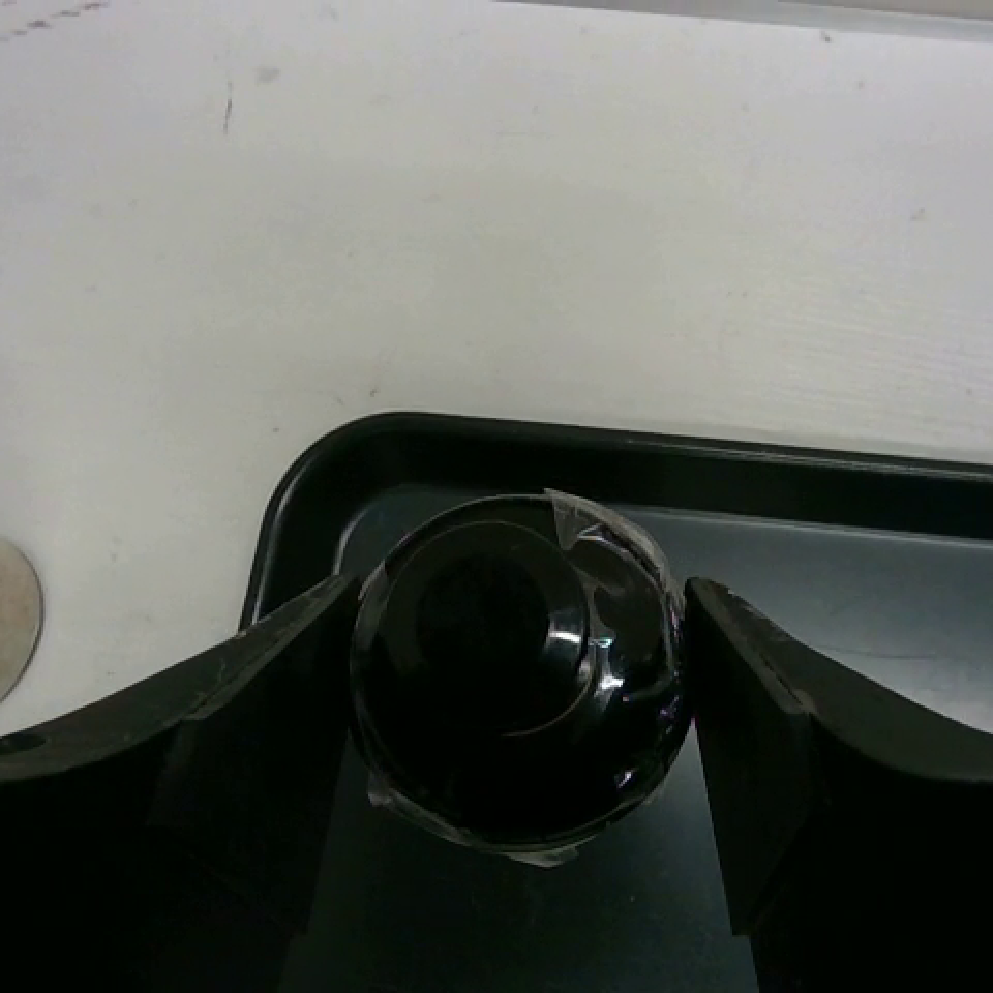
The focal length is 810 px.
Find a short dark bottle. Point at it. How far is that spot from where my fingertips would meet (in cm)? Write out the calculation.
Where the fingertips would meet: pixel (521, 598), depth ≈ 14.9 cm
Short dark bottle: pixel (518, 681), depth ≈ 11.0 cm
Ahead = object depth - fingertip depth = 11.0 - 14.9 = -3.9 cm
Right of the fingertips ≈ 0.1 cm
Down from the fingertips ≈ 0.7 cm
Straight-line distance = sqrt(ahead^2 + right^2 + down^2) = sqrt((-3.9)^2 + 0.1^2 + 0.7^2) = 4.0 cm
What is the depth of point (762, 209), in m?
0.28
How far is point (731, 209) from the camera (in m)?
0.28
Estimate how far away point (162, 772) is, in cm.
6.4
